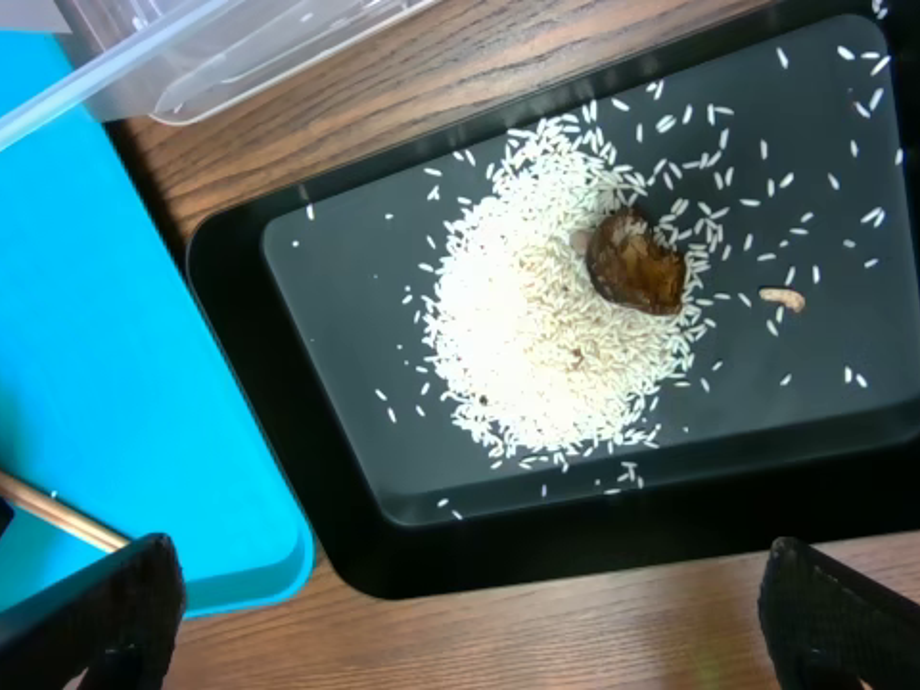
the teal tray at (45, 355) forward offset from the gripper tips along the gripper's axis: 22 cm
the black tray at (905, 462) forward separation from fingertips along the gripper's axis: 13 cm
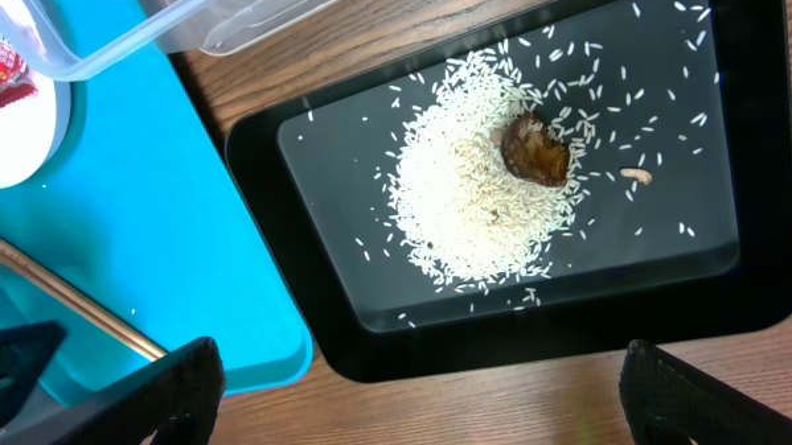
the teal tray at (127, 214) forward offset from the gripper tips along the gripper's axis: 22 cm
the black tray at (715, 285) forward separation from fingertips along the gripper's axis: 14 cm
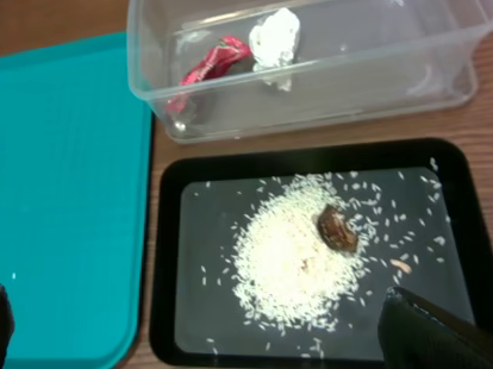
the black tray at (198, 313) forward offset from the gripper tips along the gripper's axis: 20 cm
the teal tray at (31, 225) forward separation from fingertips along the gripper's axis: 30 cm
